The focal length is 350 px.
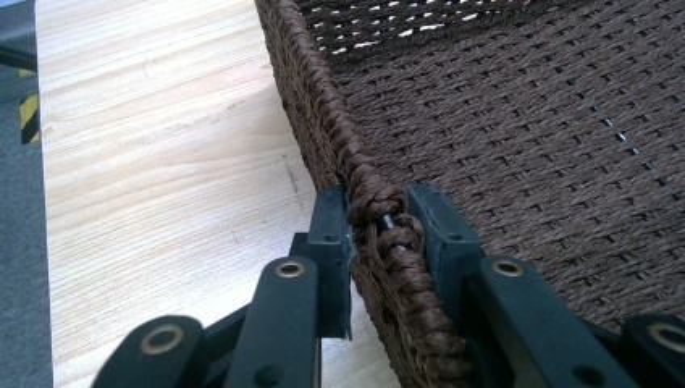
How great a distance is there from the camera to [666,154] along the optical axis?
8.24 inches

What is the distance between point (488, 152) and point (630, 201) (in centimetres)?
8.1

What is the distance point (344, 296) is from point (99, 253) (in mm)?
191

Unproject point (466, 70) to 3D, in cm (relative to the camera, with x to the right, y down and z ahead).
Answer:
(8.6, -8.7, 24.4)

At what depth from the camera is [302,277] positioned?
2.75 inches

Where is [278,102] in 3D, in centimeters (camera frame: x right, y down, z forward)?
(-4.5, -6.5, 24.8)

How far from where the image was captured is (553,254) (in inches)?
7.18

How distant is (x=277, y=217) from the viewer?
0.692 ft

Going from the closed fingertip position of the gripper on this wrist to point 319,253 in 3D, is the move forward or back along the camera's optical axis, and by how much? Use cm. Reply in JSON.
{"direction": "back", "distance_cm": 3.4}

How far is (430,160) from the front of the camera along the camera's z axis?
0.213m

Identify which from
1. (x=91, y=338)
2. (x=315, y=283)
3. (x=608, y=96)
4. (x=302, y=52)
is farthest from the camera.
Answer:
(x=608, y=96)

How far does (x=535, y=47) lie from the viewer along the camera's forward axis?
0.254 meters

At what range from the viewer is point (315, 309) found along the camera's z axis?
62 millimetres

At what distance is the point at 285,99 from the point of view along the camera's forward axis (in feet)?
0.748

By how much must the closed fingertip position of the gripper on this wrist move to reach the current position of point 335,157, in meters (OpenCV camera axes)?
(-0.012, -0.020, 0.004)

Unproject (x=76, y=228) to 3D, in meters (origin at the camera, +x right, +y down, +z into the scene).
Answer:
(-0.163, 0.021, 0.213)

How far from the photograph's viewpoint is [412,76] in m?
0.243

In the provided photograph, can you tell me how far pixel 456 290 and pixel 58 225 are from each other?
24.2cm

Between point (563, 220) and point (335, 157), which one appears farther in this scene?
point (563, 220)

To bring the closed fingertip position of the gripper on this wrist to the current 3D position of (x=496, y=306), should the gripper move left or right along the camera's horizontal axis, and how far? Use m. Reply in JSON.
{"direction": "right", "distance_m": 0.018}

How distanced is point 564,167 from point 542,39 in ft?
0.358

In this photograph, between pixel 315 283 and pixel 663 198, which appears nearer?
pixel 315 283

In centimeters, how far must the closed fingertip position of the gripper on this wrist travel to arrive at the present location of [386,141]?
11.5

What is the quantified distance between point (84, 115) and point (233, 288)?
0.579 feet

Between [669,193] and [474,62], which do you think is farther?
[474,62]

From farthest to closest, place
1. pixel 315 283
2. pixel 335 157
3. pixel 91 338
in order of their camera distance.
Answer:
1. pixel 91 338
2. pixel 335 157
3. pixel 315 283

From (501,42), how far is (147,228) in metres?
0.272
